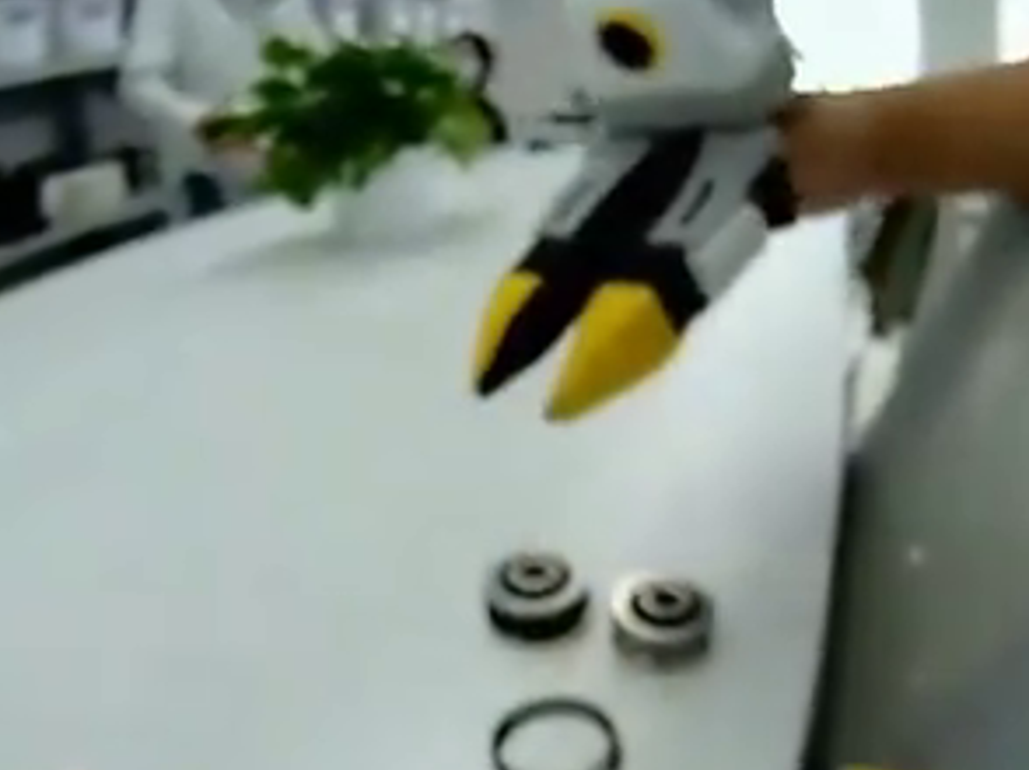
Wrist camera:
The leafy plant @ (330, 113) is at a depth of 85 centimetres.
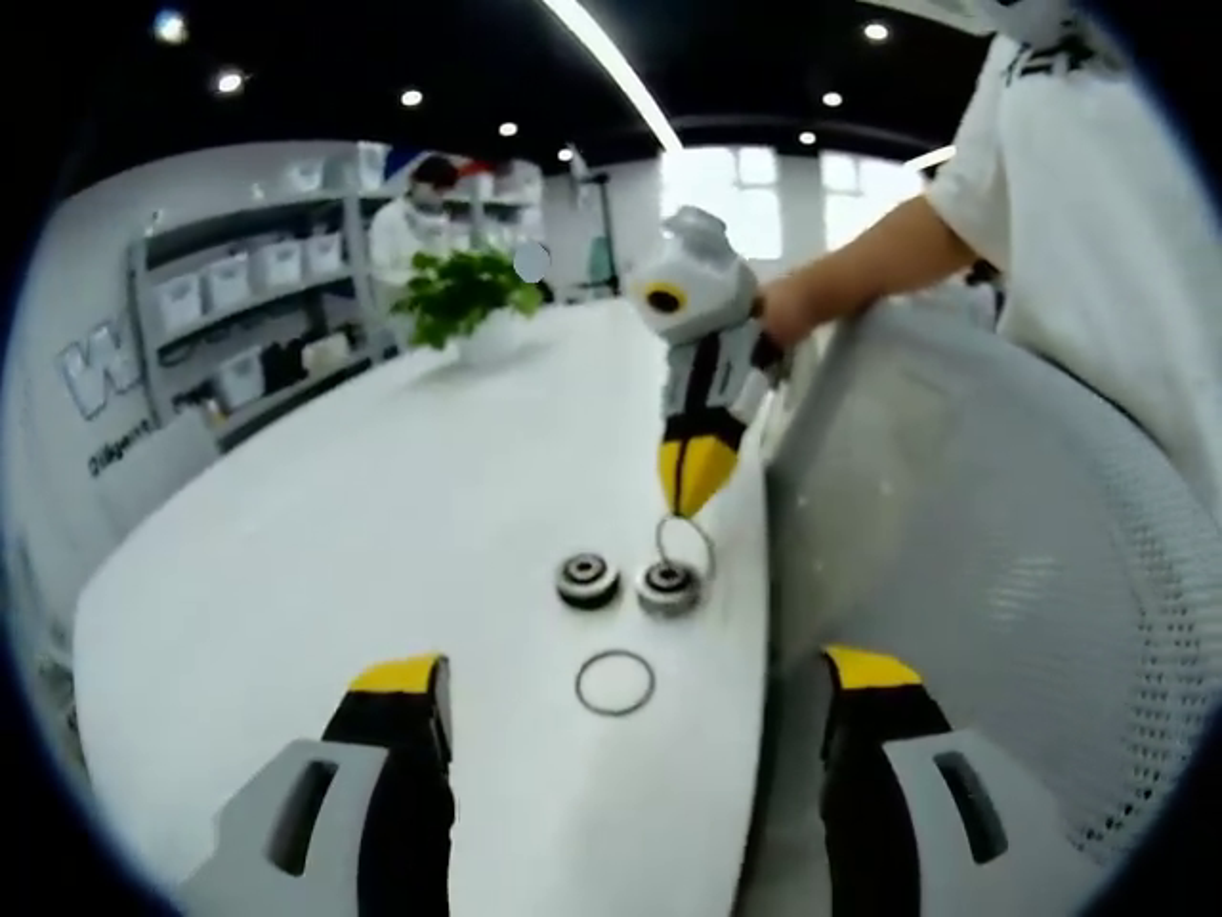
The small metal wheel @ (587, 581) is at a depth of 25 centimetres.
